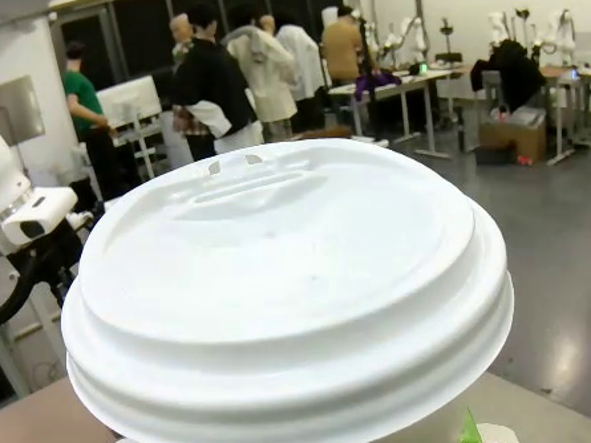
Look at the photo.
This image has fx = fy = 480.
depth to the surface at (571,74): 4.0 m.
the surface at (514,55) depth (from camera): 3.9 m.
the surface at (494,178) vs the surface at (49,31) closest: The surface at (494,178).
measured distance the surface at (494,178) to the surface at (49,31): 5.7 m.
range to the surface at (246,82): 3.2 m.
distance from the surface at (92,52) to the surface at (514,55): 5.2 m.
